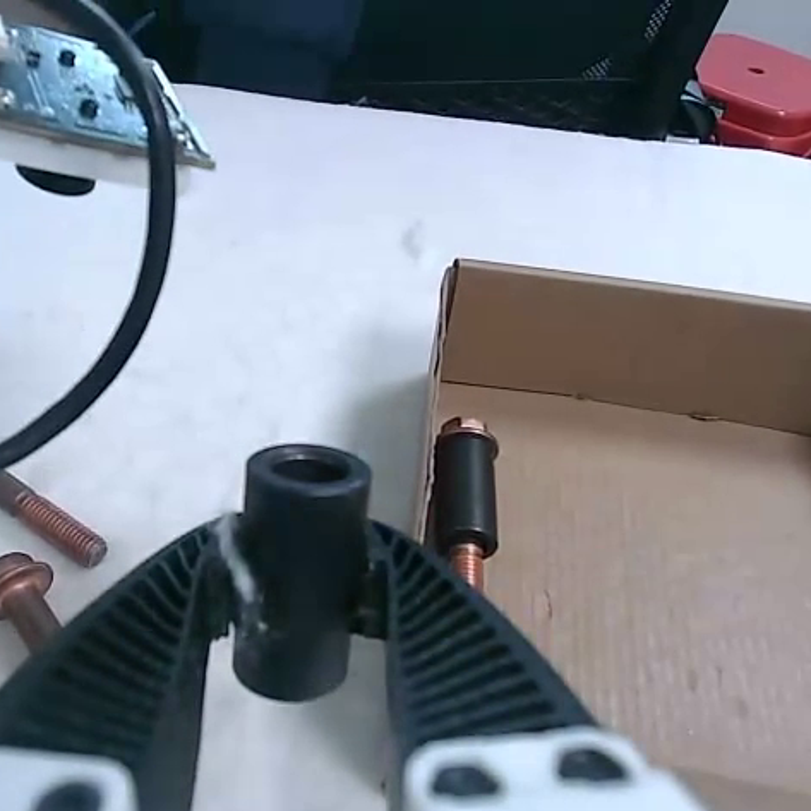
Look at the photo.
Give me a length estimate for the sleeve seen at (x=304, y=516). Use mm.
42 millimeters.

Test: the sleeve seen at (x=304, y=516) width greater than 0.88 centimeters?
Yep.

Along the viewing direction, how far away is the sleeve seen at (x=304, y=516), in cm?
11.6 centimeters.

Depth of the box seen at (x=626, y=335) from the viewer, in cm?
30.1 centimeters.

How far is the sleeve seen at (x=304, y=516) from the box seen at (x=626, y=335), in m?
0.224 meters.

